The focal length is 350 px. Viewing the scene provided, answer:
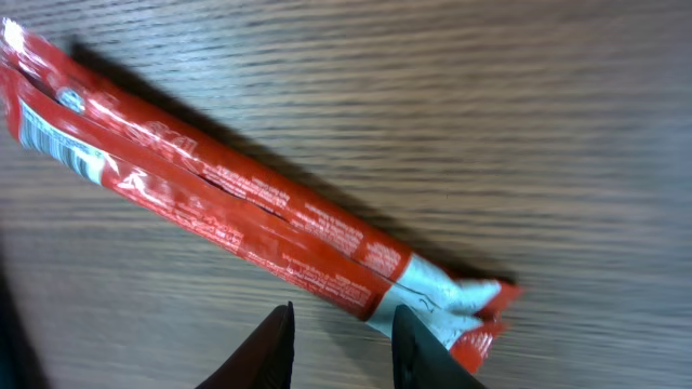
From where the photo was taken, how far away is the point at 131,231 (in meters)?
0.114

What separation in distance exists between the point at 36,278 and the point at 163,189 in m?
0.076

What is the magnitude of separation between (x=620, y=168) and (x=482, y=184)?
3.1 centimetres

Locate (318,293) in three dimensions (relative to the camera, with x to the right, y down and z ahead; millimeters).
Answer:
(-7, 28, 100)

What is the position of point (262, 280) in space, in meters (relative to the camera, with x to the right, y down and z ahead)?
(-0.025, 0.027, 0.108)

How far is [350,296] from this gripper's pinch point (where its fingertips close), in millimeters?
7

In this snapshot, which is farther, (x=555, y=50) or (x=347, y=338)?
(x=347, y=338)

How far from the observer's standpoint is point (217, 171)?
9.6 centimetres

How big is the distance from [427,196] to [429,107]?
0.023 metres

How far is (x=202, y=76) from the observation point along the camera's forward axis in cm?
9.6

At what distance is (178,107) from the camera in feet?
0.327

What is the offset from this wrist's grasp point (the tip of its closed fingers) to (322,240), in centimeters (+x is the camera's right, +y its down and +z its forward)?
(-0.5, -2.2, 0.1)

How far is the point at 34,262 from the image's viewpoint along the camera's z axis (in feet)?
0.413

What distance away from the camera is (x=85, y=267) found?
122 millimetres

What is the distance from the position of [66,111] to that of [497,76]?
11.5 cm

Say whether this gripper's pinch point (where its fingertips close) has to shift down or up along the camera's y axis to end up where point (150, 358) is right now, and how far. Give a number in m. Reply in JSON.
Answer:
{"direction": "down", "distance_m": 0.025}

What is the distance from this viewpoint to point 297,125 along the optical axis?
0.094m

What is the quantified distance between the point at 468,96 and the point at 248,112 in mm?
57

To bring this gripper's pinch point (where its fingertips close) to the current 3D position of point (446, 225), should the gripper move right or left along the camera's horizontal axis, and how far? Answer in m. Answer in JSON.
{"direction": "right", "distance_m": 0.028}

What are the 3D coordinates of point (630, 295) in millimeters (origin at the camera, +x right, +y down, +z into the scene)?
(73, 26, 88)

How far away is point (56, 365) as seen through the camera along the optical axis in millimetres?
137

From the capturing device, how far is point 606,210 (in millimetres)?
84

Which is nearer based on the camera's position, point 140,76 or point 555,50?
point 555,50

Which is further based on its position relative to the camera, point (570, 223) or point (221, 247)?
point (221, 247)

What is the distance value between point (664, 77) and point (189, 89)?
11.5cm
